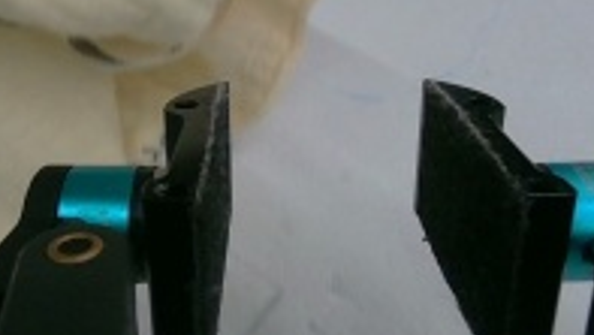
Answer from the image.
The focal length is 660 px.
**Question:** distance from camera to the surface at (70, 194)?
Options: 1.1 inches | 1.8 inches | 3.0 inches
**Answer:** 3.0 inches

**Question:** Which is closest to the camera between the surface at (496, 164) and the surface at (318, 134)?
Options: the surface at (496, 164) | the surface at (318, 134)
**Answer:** the surface at (496, 164)

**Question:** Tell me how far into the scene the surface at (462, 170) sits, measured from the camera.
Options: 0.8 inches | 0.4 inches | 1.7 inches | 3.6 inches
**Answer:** 3.6 inches

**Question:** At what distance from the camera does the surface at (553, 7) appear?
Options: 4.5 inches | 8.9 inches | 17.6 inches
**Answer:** 8.9 inches

